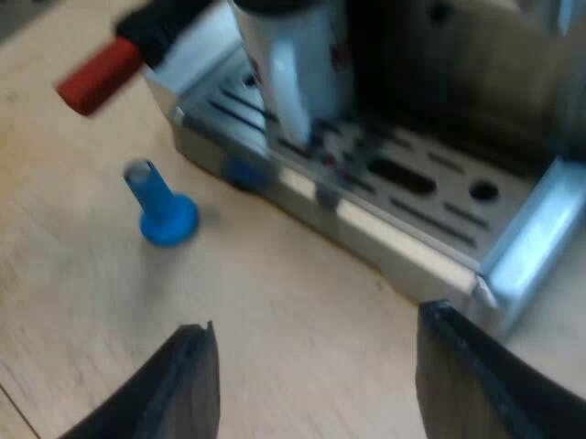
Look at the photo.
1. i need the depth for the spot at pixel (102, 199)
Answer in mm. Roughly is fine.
~519 mm
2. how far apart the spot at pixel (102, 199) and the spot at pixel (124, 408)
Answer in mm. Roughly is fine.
~466 mm
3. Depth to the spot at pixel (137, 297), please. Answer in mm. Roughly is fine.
~450 mm
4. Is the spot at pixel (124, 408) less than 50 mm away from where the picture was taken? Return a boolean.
false
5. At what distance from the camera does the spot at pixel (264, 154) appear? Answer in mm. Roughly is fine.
~438 mm
